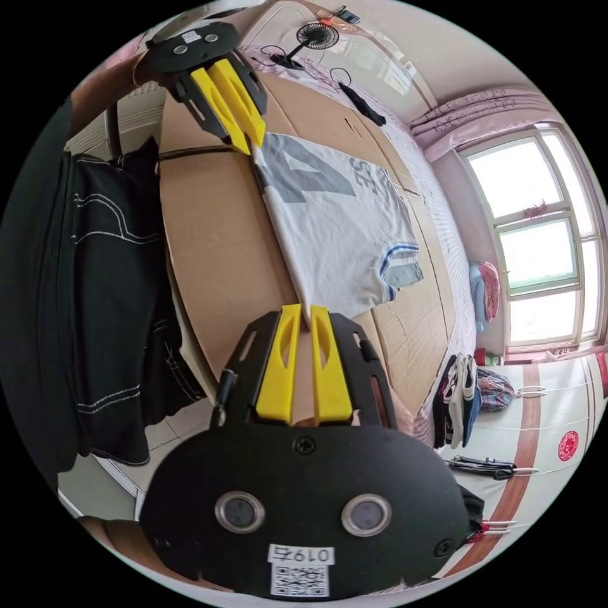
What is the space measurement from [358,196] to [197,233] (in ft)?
1.62

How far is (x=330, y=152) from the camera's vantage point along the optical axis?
453 millimetres

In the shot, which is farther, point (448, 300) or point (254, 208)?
point (448, 300)

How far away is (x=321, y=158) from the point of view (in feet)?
1.40

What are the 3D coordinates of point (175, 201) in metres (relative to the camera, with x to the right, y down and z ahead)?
(-0.248, -0.207, 0.251)

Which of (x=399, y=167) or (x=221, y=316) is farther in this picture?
(x=399, y=167)

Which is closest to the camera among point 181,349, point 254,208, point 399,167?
point 181,349

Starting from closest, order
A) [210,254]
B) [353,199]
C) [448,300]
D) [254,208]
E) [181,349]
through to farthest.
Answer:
1. [181,349]
2. [210,254]
3. [254,208]
4. [353,199]
5. [448,300]

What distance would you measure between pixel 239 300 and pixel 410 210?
101.5cm

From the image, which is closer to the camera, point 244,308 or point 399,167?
point 244,308

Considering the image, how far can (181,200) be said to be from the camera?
0.844 ft

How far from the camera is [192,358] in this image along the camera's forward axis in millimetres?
252

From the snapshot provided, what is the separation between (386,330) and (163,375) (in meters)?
0.57

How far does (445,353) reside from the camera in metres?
0.91

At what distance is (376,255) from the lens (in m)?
0.47

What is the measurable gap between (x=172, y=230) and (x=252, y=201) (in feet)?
0.57

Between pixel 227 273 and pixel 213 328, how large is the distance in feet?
0.32

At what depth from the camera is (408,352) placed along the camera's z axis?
58.7 centimetres

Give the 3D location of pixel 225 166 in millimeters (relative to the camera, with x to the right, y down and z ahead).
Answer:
(-178, -323, 302)

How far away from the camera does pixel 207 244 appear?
0.923 feet

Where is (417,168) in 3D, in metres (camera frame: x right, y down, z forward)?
(1.314, -1.625, 1.412)

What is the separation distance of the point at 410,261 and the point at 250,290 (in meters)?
0.65

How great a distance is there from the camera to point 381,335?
19.37 inches
